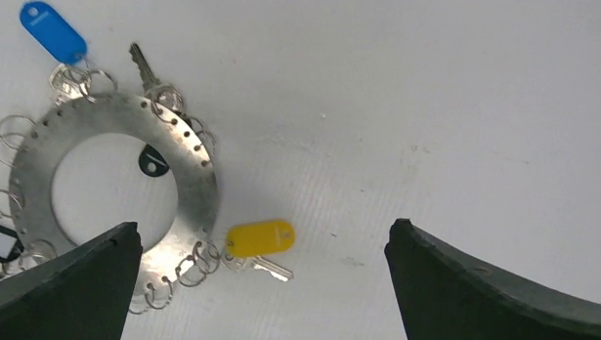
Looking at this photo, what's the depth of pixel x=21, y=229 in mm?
271 millimeters
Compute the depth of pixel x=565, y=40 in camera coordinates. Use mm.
330 millimeters
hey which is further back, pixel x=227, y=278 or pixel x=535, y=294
pixel x=227, y=278
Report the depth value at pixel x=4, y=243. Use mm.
270 millimeters
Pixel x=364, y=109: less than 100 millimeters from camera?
no
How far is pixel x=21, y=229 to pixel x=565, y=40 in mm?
414 millimeters
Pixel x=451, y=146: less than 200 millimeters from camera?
no
